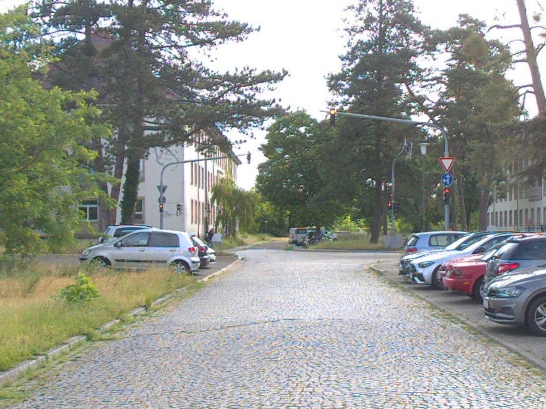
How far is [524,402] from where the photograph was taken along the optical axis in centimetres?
775

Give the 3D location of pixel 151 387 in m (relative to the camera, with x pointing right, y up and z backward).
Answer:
(-1.21, -1.73, -8.70)

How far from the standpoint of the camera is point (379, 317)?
50.9ft

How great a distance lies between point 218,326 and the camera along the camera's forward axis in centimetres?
1423

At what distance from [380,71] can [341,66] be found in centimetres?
460

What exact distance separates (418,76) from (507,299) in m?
55.9

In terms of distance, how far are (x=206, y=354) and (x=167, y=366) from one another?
0.98 meters

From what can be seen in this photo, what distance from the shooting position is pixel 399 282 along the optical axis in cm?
2596

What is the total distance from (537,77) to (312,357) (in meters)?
39.4

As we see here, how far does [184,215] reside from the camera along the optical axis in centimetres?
7726

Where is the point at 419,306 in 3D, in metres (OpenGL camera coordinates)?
(3.08, -2.04, -18.13)

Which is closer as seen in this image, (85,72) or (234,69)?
(85,72)

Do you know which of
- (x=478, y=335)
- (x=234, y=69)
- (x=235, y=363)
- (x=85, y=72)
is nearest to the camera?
(x=235, y=363)

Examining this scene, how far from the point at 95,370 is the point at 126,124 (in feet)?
124

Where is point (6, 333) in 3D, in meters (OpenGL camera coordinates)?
(-3.39, -1.57, -11.36)

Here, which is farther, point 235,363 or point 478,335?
point 478,335

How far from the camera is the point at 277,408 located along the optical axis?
24.3 feet

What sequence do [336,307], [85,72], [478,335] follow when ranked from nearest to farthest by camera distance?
[478,335], [336,307], [85,72]

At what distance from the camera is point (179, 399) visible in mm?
7979

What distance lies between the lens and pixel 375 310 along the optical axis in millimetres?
16821

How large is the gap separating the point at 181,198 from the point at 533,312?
6533 cm

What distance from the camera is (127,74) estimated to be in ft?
151

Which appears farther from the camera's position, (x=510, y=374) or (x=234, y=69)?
(x=234, y=69)
